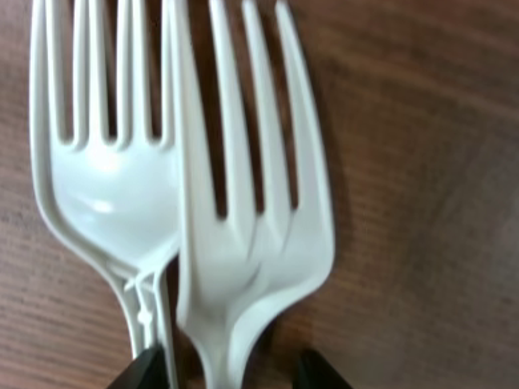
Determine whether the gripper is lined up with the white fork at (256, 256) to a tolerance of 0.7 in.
no
